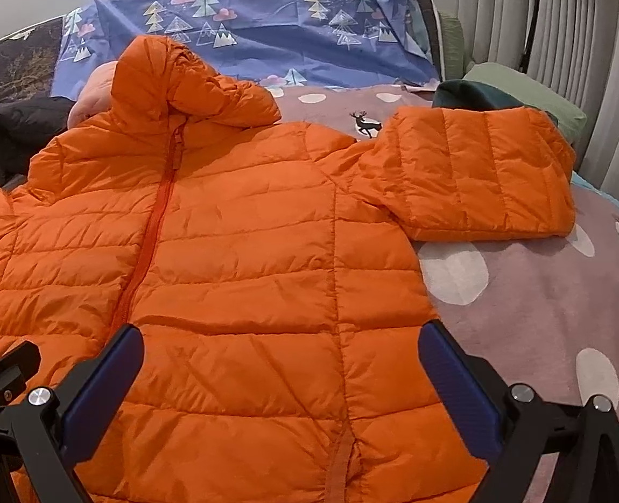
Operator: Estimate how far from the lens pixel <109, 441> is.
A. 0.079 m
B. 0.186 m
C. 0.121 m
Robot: C
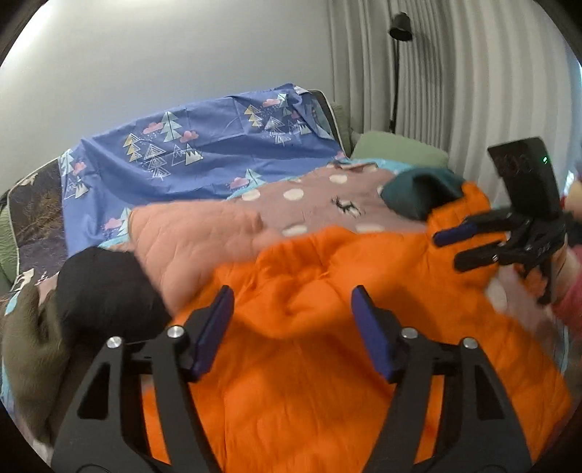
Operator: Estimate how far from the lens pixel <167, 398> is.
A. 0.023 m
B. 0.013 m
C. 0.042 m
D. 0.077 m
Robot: C
